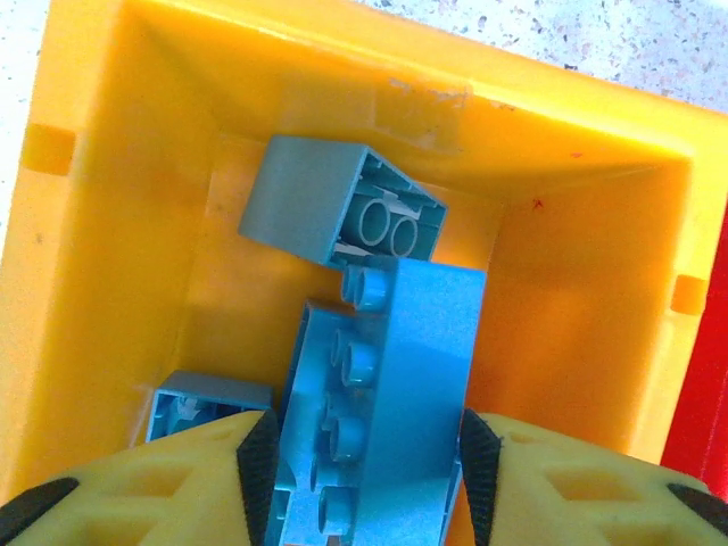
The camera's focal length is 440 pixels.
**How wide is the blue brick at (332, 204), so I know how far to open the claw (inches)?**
Maybe 1.2 in.

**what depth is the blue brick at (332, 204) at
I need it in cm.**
About 11.1 cm from the camera.

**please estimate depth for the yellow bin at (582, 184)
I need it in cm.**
It's 10.7 cm away.

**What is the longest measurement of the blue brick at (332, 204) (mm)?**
It comes to about 59 mm.

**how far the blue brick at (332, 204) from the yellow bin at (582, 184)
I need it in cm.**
About 6.2 cm apart.

